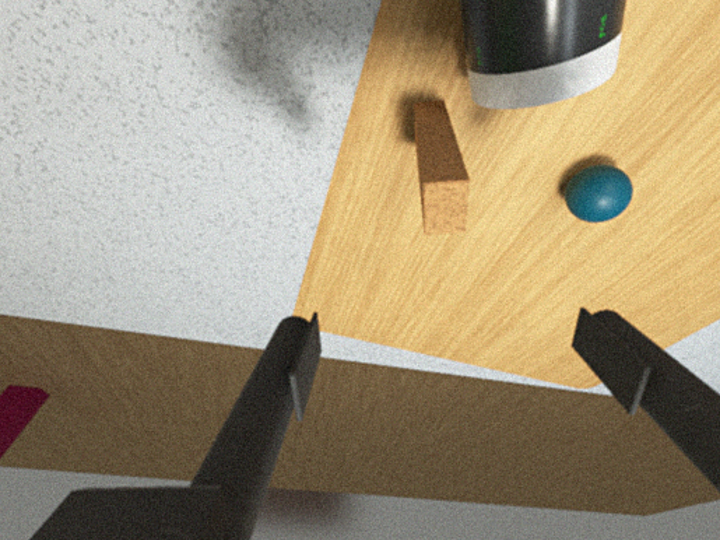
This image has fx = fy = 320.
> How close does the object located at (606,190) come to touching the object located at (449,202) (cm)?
9.1
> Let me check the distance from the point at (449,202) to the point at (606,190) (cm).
13.2
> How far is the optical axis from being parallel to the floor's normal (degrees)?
46
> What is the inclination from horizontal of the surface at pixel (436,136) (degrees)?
90
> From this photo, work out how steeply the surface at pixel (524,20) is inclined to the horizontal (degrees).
24
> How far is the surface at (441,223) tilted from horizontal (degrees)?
0
